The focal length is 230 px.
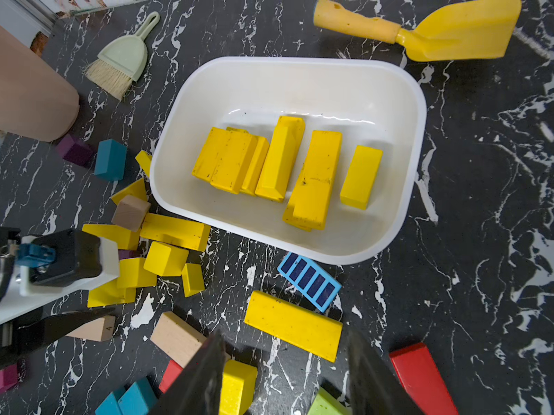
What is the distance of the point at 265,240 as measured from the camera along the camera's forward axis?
0.611 feet

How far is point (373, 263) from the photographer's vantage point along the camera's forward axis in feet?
0.710

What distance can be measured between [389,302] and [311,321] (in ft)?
0.236

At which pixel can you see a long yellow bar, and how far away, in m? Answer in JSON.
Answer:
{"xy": [293, 325], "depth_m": 0.212}

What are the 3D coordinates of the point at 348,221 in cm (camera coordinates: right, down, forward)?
(7.2, 1.3, 23.1)

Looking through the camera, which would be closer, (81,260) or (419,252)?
(81,260)

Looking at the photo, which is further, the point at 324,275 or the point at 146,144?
the point at 146,144

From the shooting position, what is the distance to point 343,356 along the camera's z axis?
0.206 metres

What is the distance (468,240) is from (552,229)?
59 millimetres

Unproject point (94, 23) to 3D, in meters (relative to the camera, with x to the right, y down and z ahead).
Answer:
(-0.367, -0.346, 0.488)

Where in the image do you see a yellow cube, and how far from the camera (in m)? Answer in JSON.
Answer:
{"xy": [239, 384], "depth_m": 0.201}

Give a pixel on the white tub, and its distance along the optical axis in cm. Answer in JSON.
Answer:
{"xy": [414, 118], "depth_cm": 18.0}

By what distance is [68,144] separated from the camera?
1.196 feet

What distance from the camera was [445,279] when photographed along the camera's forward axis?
195 millimetres

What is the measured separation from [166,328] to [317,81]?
0.285m

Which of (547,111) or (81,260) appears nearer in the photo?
(81,260)

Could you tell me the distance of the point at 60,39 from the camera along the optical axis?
20.34 inches

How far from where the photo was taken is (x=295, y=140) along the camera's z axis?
0.809ft

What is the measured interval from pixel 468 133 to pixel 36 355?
0.575 m

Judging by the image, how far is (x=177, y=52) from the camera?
1.260ft
